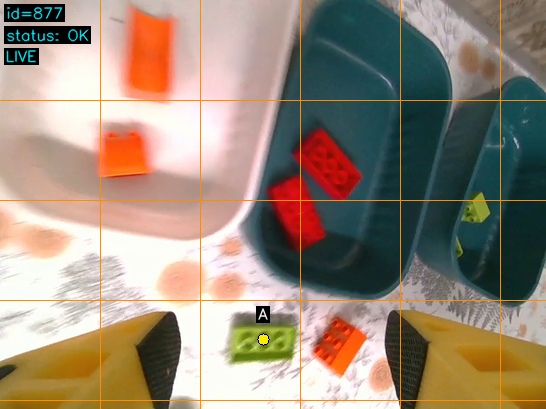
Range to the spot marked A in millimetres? 304 mm.
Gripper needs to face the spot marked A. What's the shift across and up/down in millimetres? 14 mm to the left, 172 mm down.
